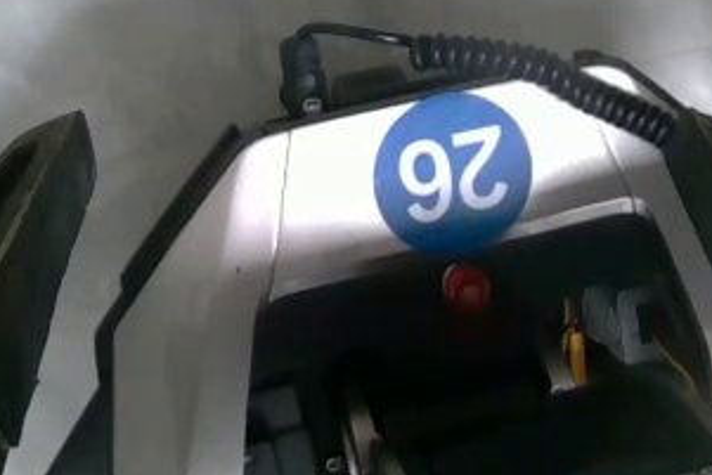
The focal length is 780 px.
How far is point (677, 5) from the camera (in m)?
0.705
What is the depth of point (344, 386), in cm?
51.1
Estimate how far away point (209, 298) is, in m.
0.447
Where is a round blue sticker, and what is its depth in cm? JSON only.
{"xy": [455, 152], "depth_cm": 45.6}
